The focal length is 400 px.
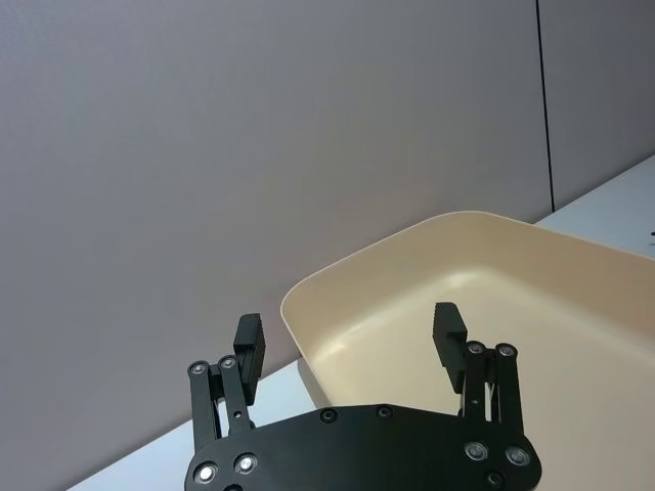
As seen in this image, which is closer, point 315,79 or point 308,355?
point 315,79

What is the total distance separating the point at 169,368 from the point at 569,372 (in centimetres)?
34.0

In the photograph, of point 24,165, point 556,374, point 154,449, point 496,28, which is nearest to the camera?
point 24,165

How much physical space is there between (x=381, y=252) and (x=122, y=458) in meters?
0.317

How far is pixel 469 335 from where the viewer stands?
0.378m

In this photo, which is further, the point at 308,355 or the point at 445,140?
the point at 445,140

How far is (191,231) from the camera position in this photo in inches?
13.61

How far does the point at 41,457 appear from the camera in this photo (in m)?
0.336

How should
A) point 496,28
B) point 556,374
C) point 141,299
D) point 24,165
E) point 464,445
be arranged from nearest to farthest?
point 464,445 < point 24,165 < point 556,374 < point 141,299 < point 496,28

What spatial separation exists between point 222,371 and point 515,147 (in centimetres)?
46.1

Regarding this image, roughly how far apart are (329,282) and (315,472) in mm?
307

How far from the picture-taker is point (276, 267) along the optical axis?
0.391 m

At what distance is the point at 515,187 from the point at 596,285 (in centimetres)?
20.6

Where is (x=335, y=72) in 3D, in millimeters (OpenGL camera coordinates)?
(5, 152, -365)

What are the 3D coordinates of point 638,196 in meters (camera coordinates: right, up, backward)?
(0.408, 0.056, -0.527)

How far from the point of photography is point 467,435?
113mm

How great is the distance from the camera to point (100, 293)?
325 millimetres

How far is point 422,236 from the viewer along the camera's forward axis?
17.65 inches

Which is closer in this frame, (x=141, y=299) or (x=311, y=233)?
(x=141, y=299)

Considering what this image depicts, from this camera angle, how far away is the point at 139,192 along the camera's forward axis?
319 millimetres

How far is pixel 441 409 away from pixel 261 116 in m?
0.282

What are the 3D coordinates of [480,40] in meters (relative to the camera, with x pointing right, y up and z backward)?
(0.161, 0.213, -0.427)

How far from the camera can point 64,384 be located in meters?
0.330
